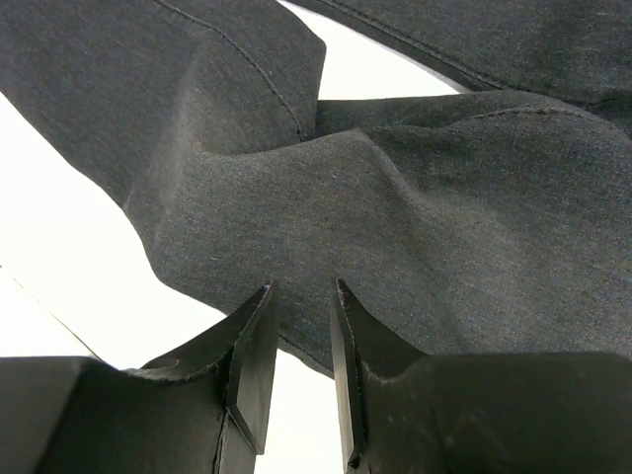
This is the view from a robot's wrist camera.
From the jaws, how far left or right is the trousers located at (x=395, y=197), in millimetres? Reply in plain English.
The left/right gap between the gripper fingers and the trousers located at (x=395, y=197) measures 39 millimetres to the right.
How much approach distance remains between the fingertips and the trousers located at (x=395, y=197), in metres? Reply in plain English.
The gripper's remaining advance to be level with the trousers located at (x=395, y=197) is 0.041 metres.
